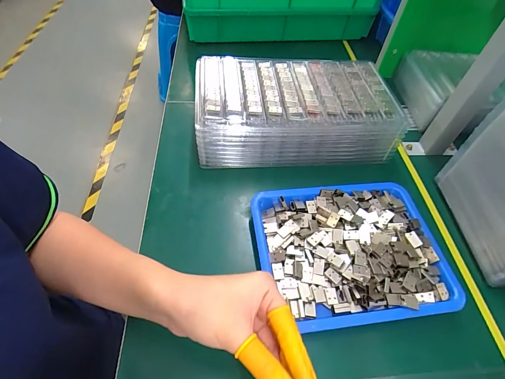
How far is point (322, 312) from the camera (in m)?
0.339
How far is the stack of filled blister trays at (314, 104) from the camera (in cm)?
47.3
